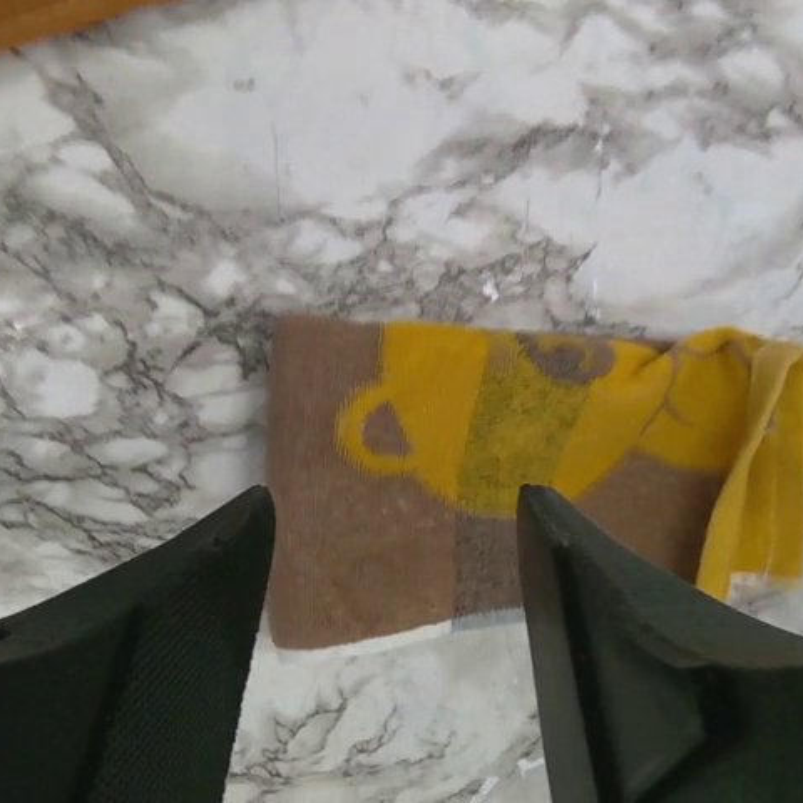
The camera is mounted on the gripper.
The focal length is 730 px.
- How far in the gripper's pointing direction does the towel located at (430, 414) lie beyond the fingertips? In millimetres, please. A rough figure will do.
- ~98 millimeters
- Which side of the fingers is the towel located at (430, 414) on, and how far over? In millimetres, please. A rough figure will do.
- Right: 8 millimeters
